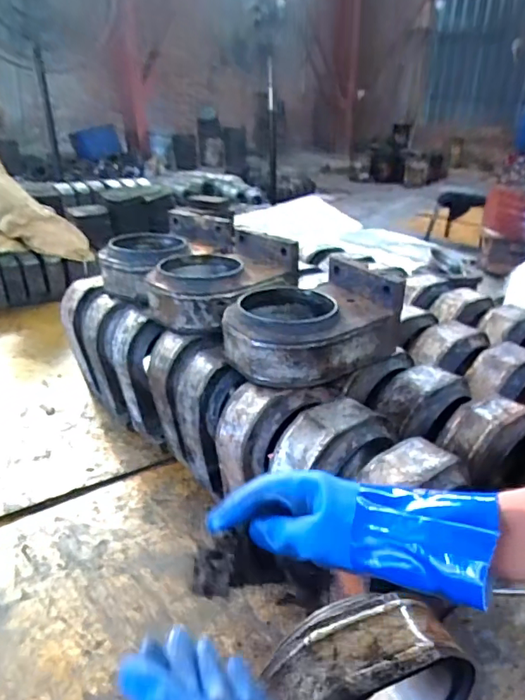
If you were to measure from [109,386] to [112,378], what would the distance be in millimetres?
47

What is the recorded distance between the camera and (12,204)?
2334 mm

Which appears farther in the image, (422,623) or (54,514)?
(54,514)

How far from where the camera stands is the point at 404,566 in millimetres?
347

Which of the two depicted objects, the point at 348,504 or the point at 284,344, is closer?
the point at 348,504

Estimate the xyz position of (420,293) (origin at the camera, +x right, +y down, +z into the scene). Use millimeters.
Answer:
(508, -165, 1613)

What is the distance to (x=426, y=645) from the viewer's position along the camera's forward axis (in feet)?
1.394

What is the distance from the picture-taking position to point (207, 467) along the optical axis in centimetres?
105.5

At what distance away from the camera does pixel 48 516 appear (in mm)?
1053

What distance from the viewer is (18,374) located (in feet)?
5.780

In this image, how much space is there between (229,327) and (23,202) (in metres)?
1.791

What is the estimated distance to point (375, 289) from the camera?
3.425 ft

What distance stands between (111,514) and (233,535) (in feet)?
2.441

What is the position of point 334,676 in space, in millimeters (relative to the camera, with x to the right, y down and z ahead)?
(64, 291, 402)

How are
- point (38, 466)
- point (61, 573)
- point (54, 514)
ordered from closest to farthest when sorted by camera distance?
1. point (61, 573)
2. point (54, 514)
3. point (38, 466)

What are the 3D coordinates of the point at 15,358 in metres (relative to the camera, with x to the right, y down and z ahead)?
(-0.849, 0.055, 1.881)

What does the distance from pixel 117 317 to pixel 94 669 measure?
31.80 inches

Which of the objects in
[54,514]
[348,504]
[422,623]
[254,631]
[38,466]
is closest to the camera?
[348,504]

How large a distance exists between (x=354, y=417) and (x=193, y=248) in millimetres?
811

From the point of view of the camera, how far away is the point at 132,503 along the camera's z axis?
1095 mm

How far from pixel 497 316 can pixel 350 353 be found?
631mm

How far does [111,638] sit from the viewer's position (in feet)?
2.550

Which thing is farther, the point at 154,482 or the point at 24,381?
the point at 24,381
